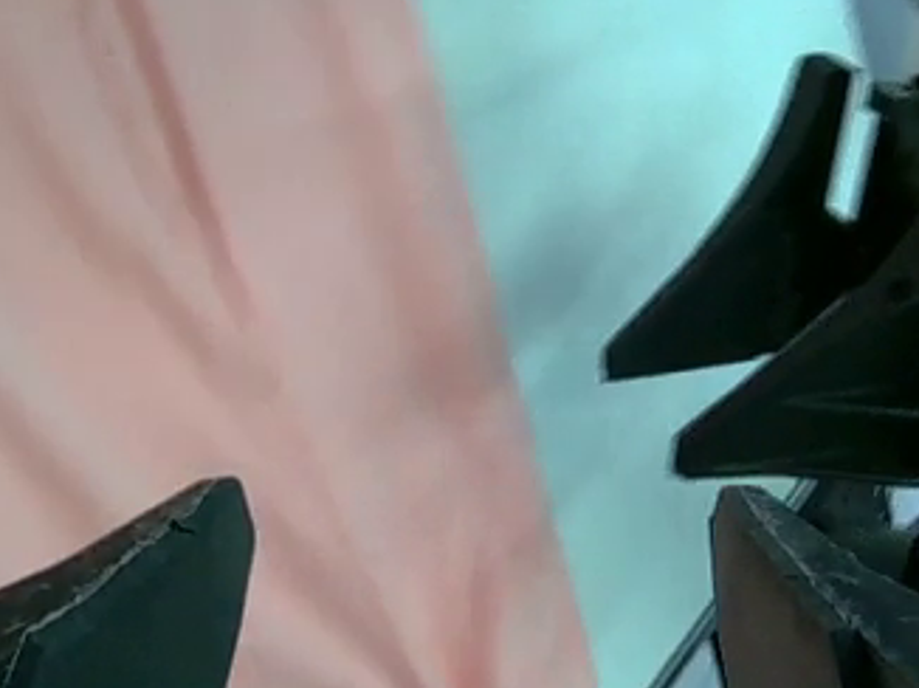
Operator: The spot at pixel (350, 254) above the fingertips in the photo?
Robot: yes
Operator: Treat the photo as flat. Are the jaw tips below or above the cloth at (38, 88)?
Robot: below
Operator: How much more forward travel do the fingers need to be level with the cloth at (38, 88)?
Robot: 15.3 cm
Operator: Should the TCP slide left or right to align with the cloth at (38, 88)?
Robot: left
